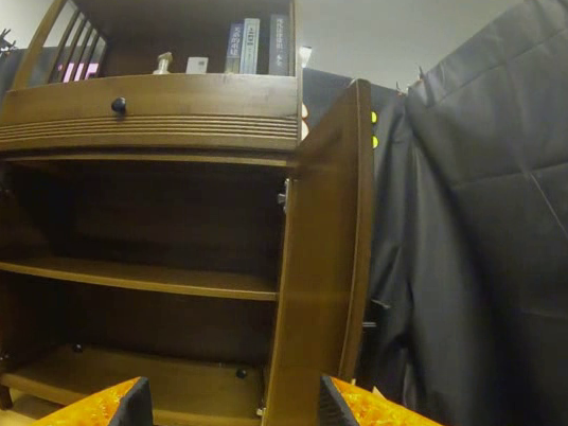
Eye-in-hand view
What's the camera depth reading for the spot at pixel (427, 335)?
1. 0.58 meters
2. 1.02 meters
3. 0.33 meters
2.
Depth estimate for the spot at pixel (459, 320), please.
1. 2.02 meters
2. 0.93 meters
2.
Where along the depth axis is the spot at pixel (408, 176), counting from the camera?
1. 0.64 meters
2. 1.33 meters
2.
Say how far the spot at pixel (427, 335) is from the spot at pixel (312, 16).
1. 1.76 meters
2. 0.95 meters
1.
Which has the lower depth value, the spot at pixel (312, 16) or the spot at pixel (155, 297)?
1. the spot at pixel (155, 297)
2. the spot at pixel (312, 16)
1.
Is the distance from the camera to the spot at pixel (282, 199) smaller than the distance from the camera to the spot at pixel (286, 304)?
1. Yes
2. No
2.
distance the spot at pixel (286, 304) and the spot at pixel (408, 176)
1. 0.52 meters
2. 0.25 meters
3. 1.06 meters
3.
